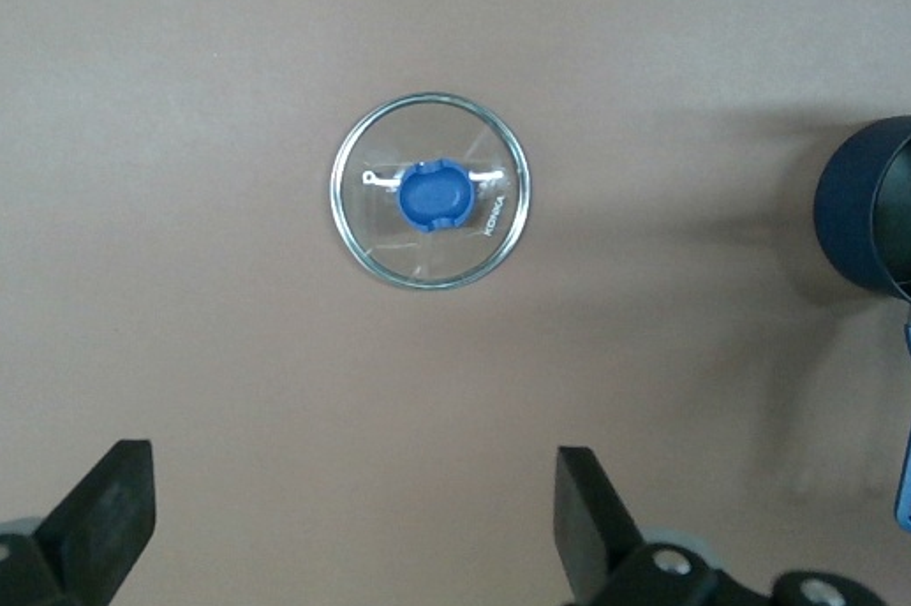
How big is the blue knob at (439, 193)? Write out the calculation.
Real size ≈ 6.0 cm
Edge pixels: (398, 202), (473, 187)
Size in the image = √((473 − 398)² + (202 − 187)²) = 76 px
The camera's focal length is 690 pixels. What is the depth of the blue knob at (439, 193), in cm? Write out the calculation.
Depth = focal length × real size / size in the image = 690 × 6.0 / 76 = 54.5 cm
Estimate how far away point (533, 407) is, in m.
0.621
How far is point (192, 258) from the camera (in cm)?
60.2
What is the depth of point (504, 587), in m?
0.637
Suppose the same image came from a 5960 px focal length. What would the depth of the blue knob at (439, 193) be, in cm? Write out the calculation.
Depth = focal length × real size / size in the image = 5960 × 6.0 / 76 = 470.5 cm
